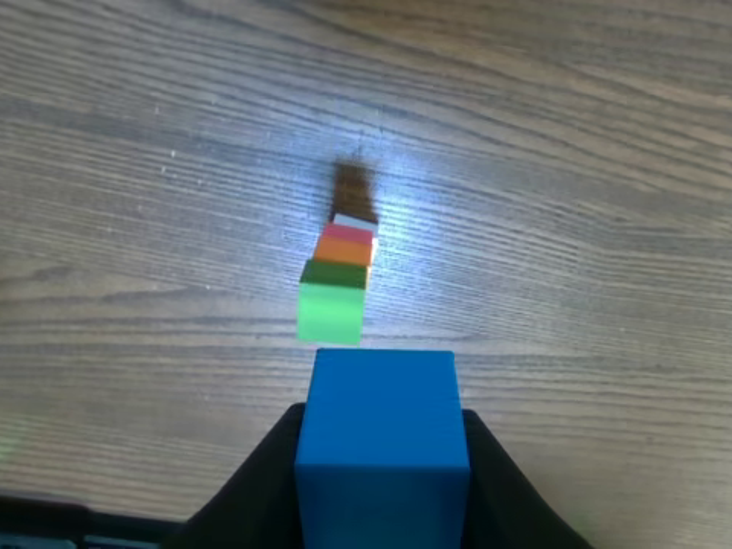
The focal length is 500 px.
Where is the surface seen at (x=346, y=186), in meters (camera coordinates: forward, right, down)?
(0.280, -0.010, -0.049)

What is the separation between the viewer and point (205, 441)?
351mm

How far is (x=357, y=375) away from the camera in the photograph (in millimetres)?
87

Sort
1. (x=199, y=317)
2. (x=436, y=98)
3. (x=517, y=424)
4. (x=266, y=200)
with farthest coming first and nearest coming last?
(x=517, y=424) → (x=199, y=317) → (x=266, y=200) → (x=436, y=98)

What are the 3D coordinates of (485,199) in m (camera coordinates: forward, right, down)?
(0.281, 0.068, -0.043)

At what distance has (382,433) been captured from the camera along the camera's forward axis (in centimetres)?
7.7

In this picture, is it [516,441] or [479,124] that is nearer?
[479,124]

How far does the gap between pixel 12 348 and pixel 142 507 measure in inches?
5.90

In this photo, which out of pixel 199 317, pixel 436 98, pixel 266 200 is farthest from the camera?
pixel 199 317

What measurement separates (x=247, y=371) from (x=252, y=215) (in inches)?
4.15

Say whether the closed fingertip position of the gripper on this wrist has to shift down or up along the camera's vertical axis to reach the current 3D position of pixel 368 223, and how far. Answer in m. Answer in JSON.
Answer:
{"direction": "up", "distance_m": 0.061}

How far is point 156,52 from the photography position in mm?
256

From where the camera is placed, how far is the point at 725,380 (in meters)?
0.326

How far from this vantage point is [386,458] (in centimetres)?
7.3

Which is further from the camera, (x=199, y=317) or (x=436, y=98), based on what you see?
(x=199, y=317)

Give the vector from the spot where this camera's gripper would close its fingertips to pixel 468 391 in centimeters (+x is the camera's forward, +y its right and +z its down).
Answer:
(23.2, 6.6, 4.6)

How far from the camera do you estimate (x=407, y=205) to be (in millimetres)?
284

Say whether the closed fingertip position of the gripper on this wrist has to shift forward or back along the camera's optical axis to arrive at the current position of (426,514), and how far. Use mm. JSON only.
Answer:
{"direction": "back", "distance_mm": 30}

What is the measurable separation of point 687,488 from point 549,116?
11.80 inches

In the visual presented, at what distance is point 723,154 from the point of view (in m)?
0.275

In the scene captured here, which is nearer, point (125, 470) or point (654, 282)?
point (654, 282)

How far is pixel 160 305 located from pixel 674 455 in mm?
369

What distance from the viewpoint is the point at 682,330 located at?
312mm

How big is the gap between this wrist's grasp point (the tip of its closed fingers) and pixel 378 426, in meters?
0.023

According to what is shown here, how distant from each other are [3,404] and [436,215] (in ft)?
1.034

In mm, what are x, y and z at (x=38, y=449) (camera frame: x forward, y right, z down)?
(355, -231, 124)

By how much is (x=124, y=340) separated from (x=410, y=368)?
0.930 ft
